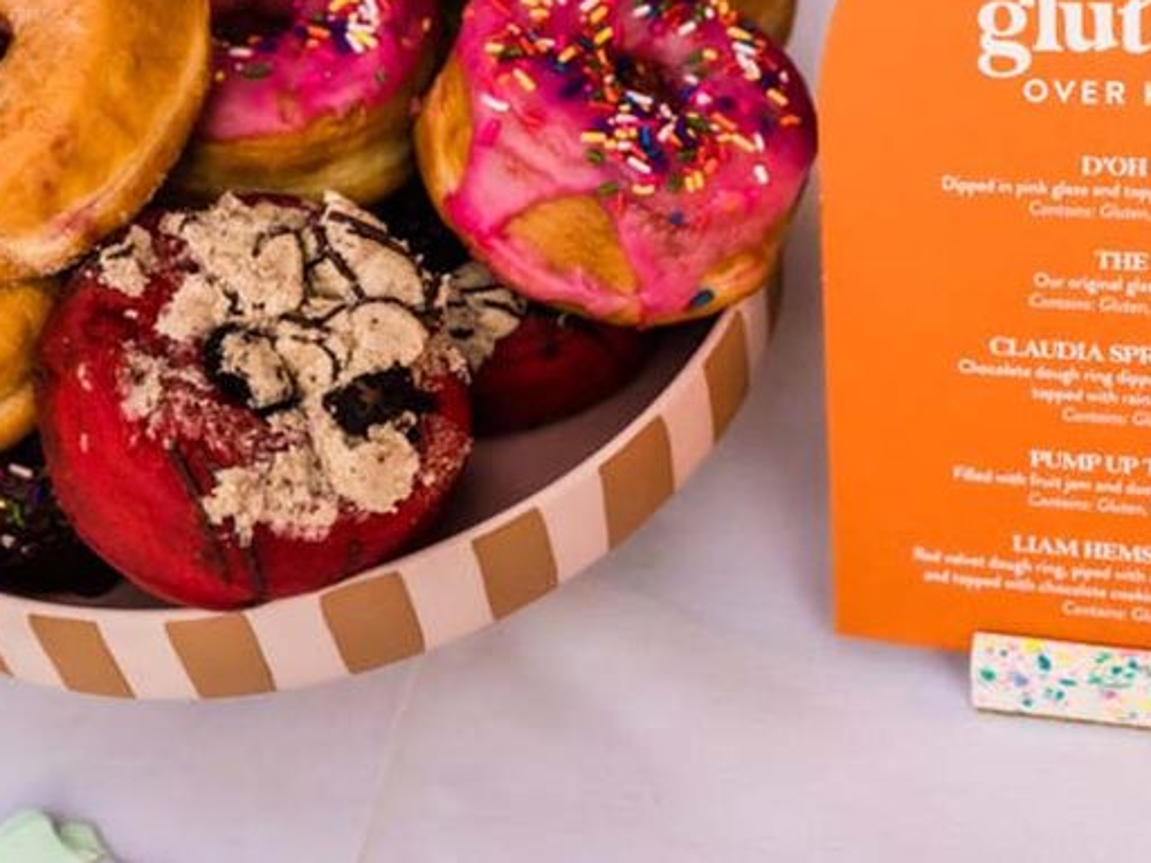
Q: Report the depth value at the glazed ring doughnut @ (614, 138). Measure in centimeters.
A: 63.0 centimeters.
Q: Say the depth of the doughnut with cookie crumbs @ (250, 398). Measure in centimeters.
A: 59.8 centimeters.
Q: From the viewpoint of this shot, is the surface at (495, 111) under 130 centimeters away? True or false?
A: True.
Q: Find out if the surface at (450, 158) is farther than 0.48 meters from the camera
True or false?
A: True.
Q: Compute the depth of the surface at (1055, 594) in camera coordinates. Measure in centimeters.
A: 62.7 centimeters.
